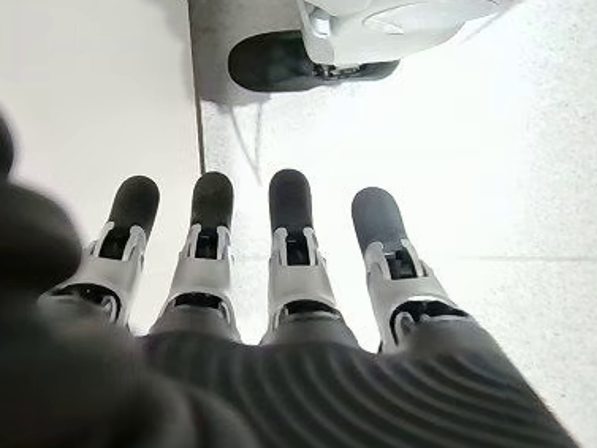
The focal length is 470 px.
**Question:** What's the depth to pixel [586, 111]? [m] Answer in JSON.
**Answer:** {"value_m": 0.524}

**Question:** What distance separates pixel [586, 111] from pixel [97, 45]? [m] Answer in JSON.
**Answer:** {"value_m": 0.476}

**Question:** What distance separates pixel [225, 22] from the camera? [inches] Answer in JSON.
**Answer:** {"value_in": 20.6}

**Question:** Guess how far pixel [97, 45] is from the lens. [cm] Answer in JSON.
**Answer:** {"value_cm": 28.6}

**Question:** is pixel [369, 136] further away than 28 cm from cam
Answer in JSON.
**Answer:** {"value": true}

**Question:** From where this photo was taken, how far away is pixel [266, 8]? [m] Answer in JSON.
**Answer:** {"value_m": 0.520}

